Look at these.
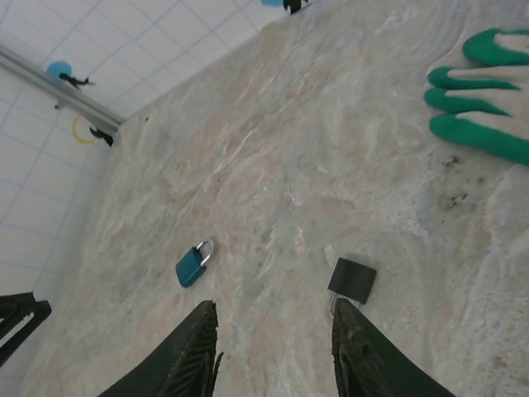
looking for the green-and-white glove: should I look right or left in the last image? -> right
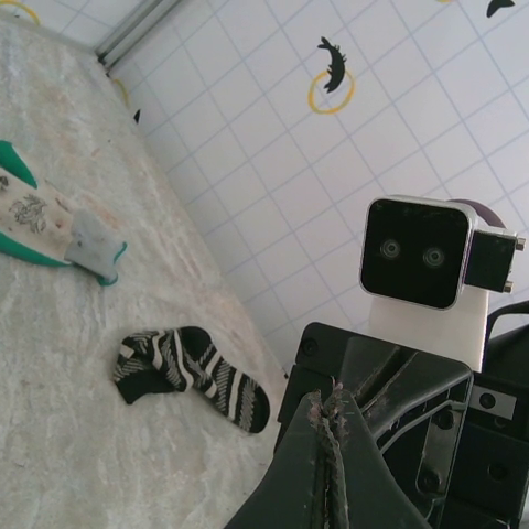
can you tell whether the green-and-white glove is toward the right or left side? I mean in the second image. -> left
